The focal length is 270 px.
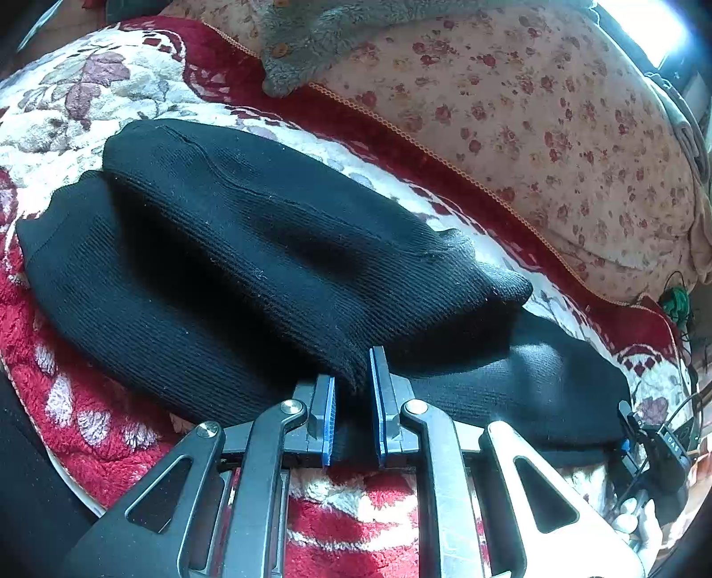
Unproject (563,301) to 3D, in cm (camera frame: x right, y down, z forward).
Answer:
(29.2, 1.5, 29.6)

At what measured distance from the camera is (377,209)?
0.495 ft

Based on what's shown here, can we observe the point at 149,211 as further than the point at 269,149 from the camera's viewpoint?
No

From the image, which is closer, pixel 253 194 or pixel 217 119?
pixel 253 194

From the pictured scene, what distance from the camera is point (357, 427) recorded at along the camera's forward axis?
108 mm

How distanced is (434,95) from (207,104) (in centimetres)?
33.0

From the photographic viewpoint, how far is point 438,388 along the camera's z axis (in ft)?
0.396

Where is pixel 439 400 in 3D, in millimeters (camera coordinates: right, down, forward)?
(41, 51, 116)

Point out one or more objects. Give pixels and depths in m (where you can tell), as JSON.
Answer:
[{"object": "pink floral quilt", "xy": [512, 124], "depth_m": 0.315}, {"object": "grey fleece garment", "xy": [311, 31]}]

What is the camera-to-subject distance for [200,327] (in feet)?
0.337

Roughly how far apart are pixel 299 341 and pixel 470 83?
44.1 centimetres

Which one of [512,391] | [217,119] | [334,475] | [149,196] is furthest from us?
[217,119]

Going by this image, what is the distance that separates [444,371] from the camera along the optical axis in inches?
5.11

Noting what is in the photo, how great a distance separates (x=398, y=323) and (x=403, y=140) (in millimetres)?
329

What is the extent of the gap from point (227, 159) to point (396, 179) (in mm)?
219

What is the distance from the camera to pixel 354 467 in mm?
111

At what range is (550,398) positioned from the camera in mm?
132

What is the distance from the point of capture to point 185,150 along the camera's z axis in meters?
0.105
